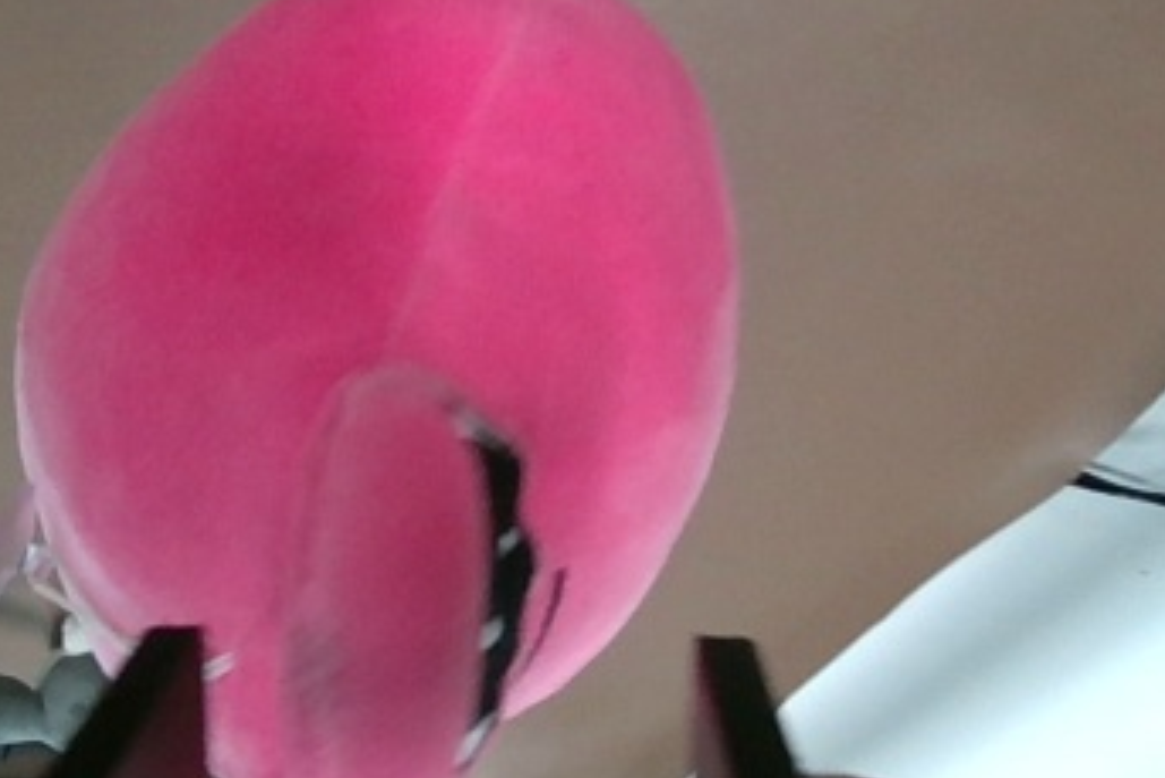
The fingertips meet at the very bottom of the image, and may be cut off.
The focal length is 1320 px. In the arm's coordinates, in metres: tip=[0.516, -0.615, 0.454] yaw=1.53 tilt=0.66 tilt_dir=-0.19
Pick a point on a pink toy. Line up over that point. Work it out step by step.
Pink toy: at (378, 310)
Going straight down, the gripper lands at: (458, 680)
Gap right in the image ≈ -0.017 m
Gap up in the image ≈ 0.022 m
Image right, in the arm's axes = (cos(yaw), sin(yaw)) = (cos(1.53), sin(1.53)) = (0.041, 0.999)
Image up, in the arm's axes = (-sin(yaw), cos(yaw)) = (-0.999, 0.041)
Move = gap right * image right + gap up * image up = -0.017 * (0.041, 0.999) + 0.022 * (-0.999, 0.041) = (-0.023, -0.016) m
Goal = tip + move = (0.516, -0.615) + (-0.023, -0.016) = (0.493, -0.631) m
Length of the move = sqrt((-0.023)^2 + (-0.016)^2) = 0.028 m
Lined up already (within 0.02 m)? 0.028 >= 0.02, so no
